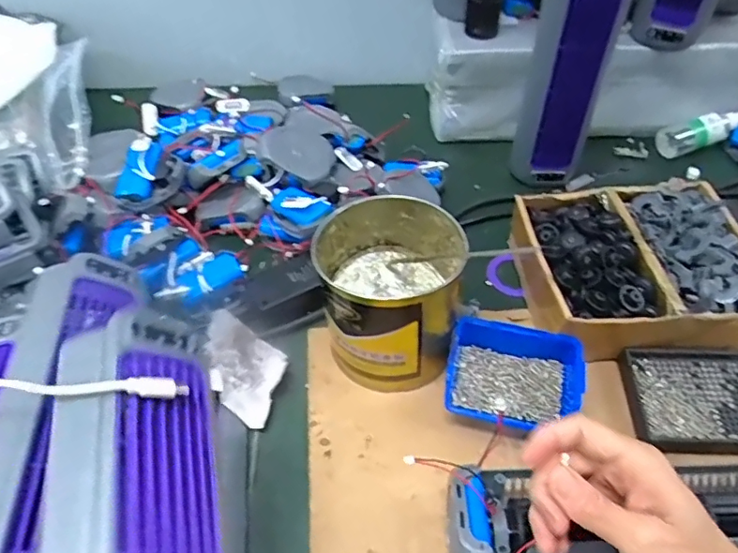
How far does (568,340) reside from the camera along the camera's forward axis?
0.45 m

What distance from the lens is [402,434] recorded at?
44.3 cm

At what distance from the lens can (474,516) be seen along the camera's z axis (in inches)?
13.07

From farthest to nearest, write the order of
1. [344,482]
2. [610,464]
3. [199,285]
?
[199,285], [344,482], [610,464]

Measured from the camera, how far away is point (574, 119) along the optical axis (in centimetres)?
57.9

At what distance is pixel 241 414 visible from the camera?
1.478ft

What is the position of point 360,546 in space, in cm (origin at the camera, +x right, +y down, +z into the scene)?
(-0.5, 19.7, 38.7)

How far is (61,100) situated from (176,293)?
28.2 cm

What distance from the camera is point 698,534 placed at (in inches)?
10.08

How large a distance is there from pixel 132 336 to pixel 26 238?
29.9cm

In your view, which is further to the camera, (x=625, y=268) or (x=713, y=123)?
(x=713, y=123)

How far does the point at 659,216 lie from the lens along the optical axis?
1.626ft

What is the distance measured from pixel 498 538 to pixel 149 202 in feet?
1.51

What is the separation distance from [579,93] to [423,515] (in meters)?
0.45

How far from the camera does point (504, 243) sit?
577 millimetres

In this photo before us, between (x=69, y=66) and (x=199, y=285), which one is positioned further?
(x=69, y=66)

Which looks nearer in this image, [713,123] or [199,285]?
[199,285]

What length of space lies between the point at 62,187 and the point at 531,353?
508 mm

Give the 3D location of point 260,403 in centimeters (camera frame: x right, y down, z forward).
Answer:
(-9.2, 10.9, 46.5)

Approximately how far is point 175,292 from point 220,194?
0.15 m

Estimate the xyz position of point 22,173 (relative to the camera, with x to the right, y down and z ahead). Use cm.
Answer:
(-33.2, -9.9, 54.2)

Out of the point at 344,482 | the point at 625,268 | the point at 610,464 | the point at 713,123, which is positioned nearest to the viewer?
the point at 610,464

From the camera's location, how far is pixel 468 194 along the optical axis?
2.119 ft
